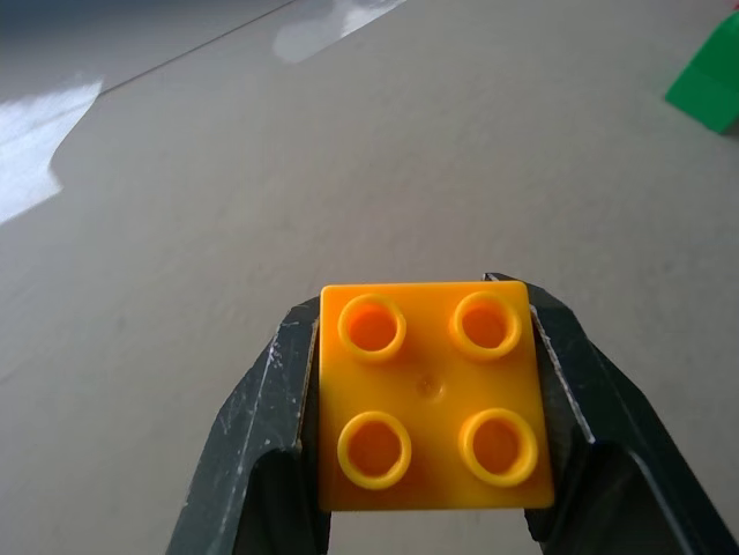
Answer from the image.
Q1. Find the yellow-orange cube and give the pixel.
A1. (431, 400)

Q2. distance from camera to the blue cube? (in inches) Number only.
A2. no blue cube visible

